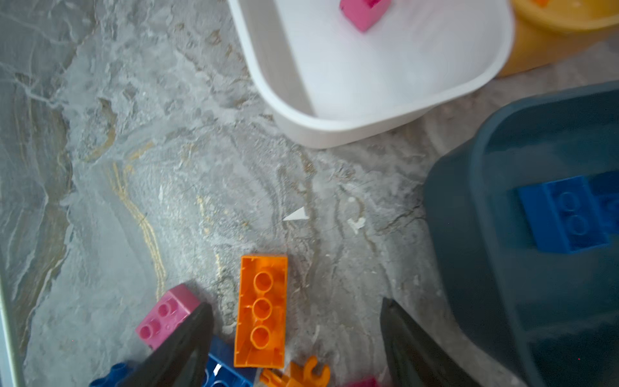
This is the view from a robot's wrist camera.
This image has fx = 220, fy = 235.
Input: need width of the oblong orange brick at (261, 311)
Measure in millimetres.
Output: 32 millimetres.
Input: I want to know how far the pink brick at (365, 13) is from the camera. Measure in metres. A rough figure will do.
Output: 0.18 metres.
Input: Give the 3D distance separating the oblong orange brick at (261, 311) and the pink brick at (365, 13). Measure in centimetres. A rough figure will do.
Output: 23 centimetres.
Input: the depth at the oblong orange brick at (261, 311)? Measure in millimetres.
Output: 146 millimetres.
